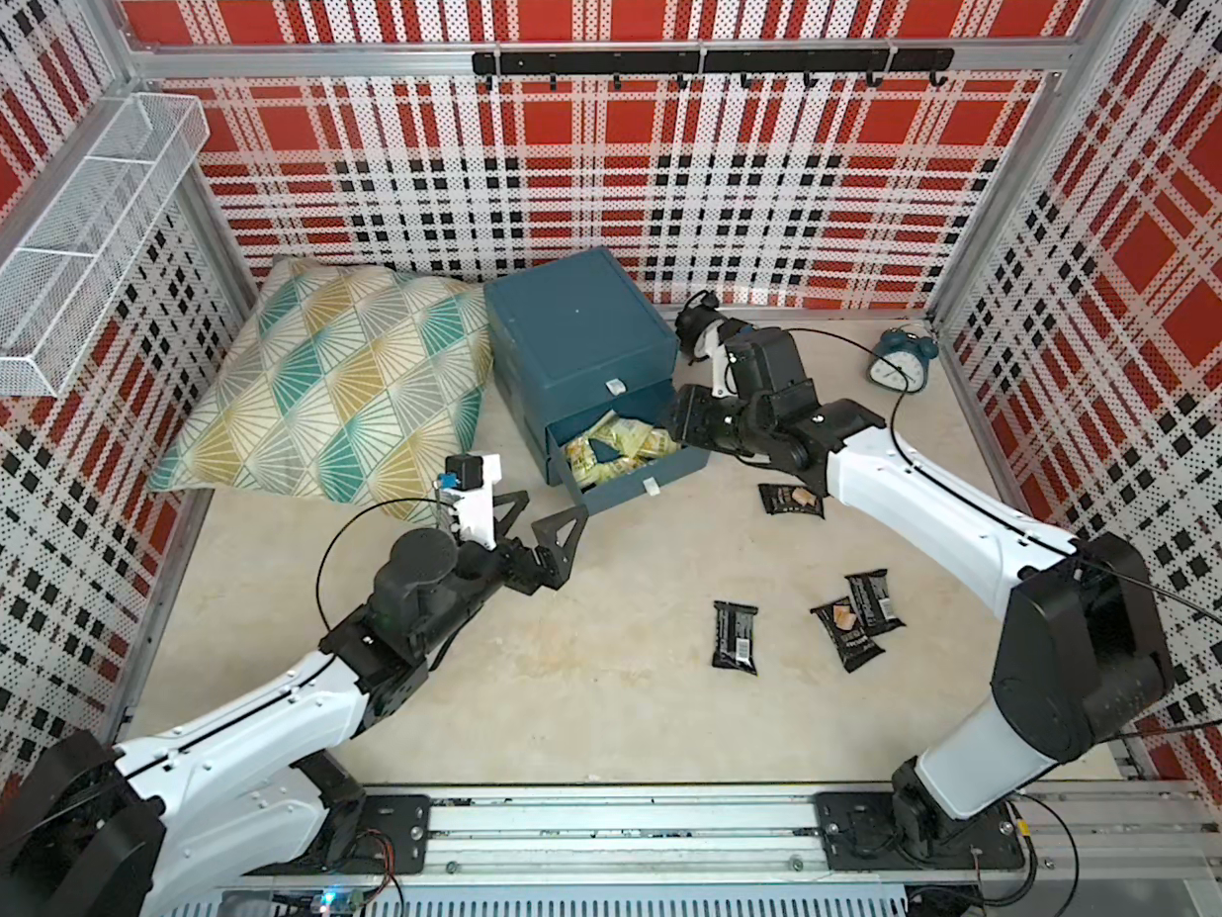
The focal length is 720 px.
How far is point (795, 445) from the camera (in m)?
0.633
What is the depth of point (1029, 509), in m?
1.054
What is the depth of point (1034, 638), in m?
0.448
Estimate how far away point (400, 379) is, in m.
0.955
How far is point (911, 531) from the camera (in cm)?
55.1
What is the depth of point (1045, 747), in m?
0.475
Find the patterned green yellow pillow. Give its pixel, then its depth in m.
(365, 386), 0.946 m
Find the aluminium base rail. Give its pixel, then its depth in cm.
(1079, 863), 68.4 cm
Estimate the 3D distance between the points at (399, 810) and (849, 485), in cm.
58.1
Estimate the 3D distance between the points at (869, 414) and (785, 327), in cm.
64.7
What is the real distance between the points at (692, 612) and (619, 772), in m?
0.206
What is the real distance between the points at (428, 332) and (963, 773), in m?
0.768
